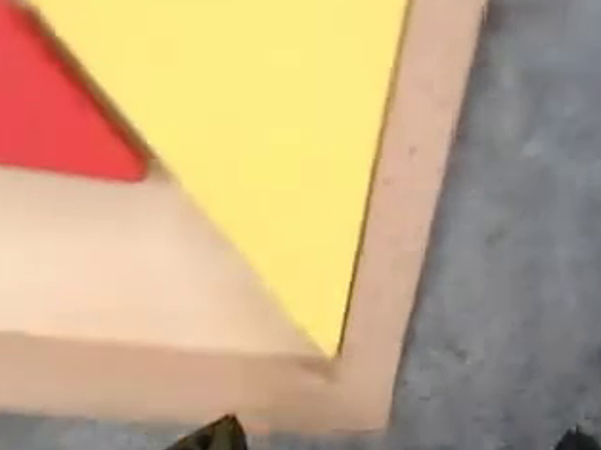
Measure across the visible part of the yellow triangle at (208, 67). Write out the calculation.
True size ≈ 4.8 cm
Opposite edges: (56, 36), (388, 105)
Size in the image = √((388 - 56)² + (105 - 36)²) = 339 px
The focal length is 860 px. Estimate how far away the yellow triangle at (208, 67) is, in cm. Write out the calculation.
Depth = focal length · true size / size in the image = 860 · 4.8 / 339 = 12.2 cm
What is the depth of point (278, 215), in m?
0.134
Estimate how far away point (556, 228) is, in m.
0.148
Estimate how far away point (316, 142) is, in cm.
13.1
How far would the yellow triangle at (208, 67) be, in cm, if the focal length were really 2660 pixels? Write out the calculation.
Depth = focal length · true size / size in the image = 2660 · 4.8 / 339 = 37.7 cm
